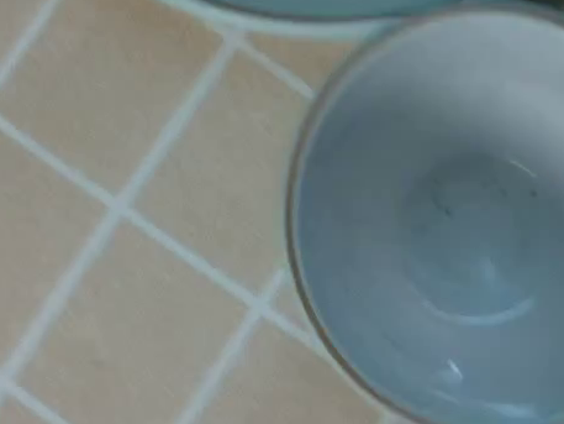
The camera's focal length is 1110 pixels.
1. 20 centimetres: is pixel (235, 148) farther than that from the camera?
Yes.
2. What is the direct line distance between pixel (405, 223) and pixel (148, 275)? No need to be exact. Write numbers in words.
Six centimetres.
3. please estimate depth for pixel (447, 202)
No need to be exact. Write numbers in words.
Twenty-six centimetres.
4. Say how far pixel (235, 148) is from pixel (157, 158). No need to be exact. Write numbers in words.
Two centimetres.
5. Guess how far pixel (405, 223) is from the lens. No need to be exact. Write numbers in words.
Twenty-six centimetres.
6. Report the depth value at pixel (177, 144). No need to be exact. Write numbers in words.
Twenty-seven centimetres.
